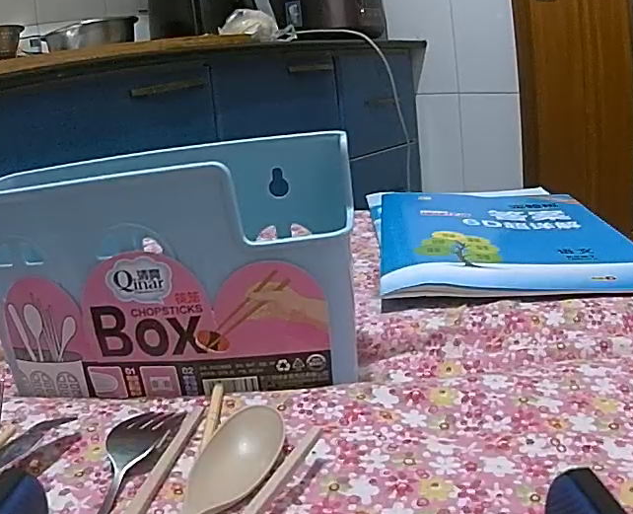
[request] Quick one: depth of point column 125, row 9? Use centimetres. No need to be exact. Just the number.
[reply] 139
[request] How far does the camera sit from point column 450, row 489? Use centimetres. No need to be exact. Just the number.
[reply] 19
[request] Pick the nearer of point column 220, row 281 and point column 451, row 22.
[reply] point column 220, row 281
